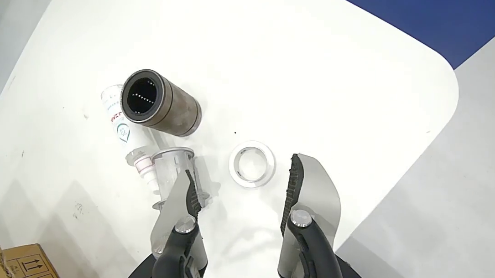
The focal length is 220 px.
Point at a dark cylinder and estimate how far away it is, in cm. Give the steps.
Position in the image: (161, 101)
Endpoints: (146, 126), (174, 84)
Span in the image = sqrt((174 - 146)^2 + (126 - 84)^2) = 50 px
Actual span: about 4.8 cm
Distance = focal length * actual span / span in the image = 220 * 4.8 / 50 = 21.1 cm
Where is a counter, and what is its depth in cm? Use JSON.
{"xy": [300, 47], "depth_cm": 23.1}
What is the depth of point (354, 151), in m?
0.21
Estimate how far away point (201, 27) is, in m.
0.27
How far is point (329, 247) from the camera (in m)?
0.08
